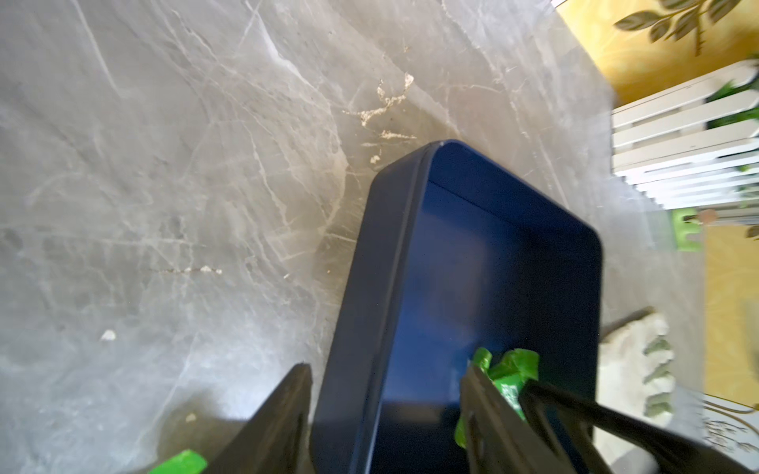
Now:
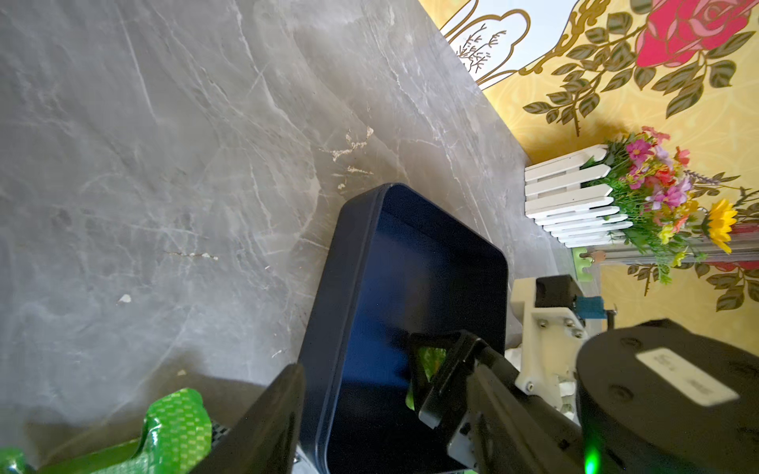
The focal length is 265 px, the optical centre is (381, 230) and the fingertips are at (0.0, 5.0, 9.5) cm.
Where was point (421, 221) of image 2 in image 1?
[481, 193]
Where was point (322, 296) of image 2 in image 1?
[348, 302]
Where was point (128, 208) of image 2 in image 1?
[96, 218]
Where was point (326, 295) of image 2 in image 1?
[354, 301]
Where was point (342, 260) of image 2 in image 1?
[372, 253]
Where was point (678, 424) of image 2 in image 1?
out of view
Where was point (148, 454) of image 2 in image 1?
out of view
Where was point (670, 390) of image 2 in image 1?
out of view
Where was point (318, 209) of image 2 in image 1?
[346, 193]
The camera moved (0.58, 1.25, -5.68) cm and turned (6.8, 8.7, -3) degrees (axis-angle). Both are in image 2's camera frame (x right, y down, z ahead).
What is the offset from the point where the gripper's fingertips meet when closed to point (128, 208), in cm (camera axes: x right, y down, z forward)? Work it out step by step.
Same point in image 1: (96, 218)
Lens distortion: small
With the camera's turn undone = (96, 218) rotated by (-6.8, -8.7, 3) degrees = (-7, 231)
Parallax in x = -7 - 128 = -135 px
Pixels from centre = -7 - 381 = -388 px
Depth = (focal length × move right - pixels from centre × move ahead) / parallax = (265 × 0.58 - (-388) × (-5.68)) / (-135) = (153.7 - 2203.84) / (-135) = -2050.14 / (-135) = 15.2 cm
Right of the camera ≈ -14.6 cm
Down from the camera ≈ -1.1 cm
Offset = (right, down, depth) - fingertips = (-14.6, -1.1, 15.2) - (0.0, 5.0, 9.5) = (-14.6, -6.1, 5.7) cm
Between the fingers? no
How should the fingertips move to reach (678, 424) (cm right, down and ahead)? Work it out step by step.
Same point in image 1: out of view, so can't triangulate
Estimated depth ≈ 8.0 cm
Right of the camera ≈ 9.0 cm
Down from the camera ≈ 5.5 cm
Offset = (right, down, depth) - fingertips = (9.0, 5.5, 8.0) - (0.0, 5.0, 9.5) = (9.0, 0.5, -1.5) cm
Between the fingers? no
